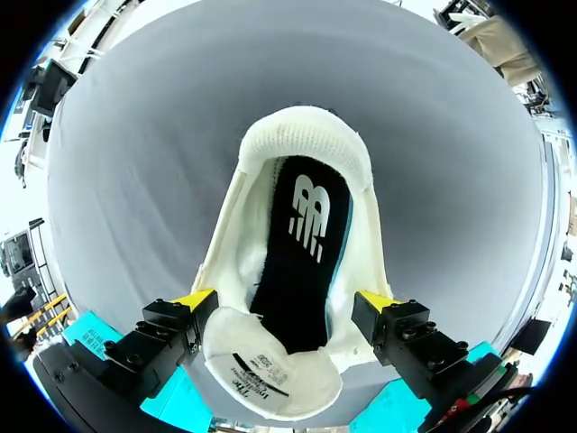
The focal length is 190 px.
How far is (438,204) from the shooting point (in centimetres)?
16.1

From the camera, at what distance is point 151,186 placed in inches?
6.93

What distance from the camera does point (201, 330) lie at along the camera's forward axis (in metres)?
0.08

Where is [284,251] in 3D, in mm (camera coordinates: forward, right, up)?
(136, -2, -22)

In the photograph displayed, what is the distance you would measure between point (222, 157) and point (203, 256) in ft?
0.34

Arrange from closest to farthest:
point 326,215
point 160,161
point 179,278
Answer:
1. point 326,215
2. point 160,161
3. point 179,278

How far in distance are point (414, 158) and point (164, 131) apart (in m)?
0.27

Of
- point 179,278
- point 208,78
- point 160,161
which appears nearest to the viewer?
point 208,78

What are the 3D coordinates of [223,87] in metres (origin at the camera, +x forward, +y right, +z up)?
(0.151, -0.065, 0.135)

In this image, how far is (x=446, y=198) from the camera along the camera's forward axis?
0.16 meters

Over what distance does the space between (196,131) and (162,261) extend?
0.511ft

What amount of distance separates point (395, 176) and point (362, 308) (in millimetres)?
131

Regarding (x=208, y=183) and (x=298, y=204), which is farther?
(x=208, y=183)

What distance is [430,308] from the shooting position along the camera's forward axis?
7.41 inches

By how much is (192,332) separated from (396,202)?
0.626 ft

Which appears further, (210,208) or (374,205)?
(210,208)

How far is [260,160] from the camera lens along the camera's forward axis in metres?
0.09

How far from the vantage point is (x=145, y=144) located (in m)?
0.17

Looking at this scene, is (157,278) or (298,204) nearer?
(298,204)

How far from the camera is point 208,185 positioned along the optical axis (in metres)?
0.17

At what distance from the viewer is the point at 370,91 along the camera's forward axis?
143mm

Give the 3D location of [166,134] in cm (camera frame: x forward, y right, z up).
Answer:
(16.3, -13.3, 9.5)

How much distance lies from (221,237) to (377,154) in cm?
15.2
